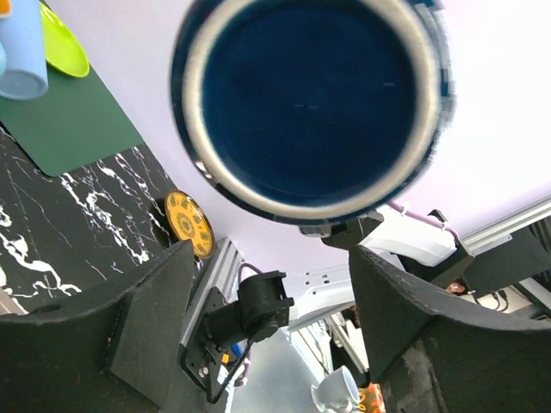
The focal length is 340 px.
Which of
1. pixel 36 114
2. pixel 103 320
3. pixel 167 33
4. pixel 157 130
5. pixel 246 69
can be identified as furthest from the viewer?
pixel 157 130

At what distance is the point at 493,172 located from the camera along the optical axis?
77.5 centimetres

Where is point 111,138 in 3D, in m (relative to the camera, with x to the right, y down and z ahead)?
(-0.288, -0.125, 0.581)

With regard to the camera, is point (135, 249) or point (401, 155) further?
point (135, 249)

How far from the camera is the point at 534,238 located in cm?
88.5

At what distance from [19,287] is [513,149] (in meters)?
0.92

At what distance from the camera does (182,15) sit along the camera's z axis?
67.4 centimetres

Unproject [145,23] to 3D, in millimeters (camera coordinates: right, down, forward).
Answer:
(-270, -381, 680)

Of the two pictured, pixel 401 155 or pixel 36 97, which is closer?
pixel 401 155

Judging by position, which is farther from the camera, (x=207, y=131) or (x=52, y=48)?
(x=52, y=48)

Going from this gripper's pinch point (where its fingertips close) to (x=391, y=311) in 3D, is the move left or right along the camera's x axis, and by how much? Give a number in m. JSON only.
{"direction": "right", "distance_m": 0.036}

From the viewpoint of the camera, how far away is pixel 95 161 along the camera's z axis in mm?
506

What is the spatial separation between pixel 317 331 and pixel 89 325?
1113mm

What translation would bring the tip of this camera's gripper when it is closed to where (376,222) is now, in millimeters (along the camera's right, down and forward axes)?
(112, -5, 222)

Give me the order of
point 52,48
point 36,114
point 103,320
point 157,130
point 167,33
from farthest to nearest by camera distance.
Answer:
point 157,130, point 167,33, point 52,48, point 36,114, point 103,320

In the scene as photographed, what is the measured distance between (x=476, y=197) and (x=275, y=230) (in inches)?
19.35

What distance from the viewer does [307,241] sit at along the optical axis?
33.07 inches

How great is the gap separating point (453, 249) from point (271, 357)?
1.448ft

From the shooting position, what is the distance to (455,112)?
72.6cm

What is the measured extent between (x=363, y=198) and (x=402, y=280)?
28mm

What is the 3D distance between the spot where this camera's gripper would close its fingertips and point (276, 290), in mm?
371

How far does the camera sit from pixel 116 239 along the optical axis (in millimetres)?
465

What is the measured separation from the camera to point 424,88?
3.90 inches

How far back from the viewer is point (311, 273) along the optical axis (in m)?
0.53

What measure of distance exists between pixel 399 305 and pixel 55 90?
1.925 ft

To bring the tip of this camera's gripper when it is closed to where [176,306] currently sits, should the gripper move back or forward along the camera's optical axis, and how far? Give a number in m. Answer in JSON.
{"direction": "back", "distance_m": 0.024}

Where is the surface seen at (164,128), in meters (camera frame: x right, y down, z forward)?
(-0.249, -0.180, 0.745)
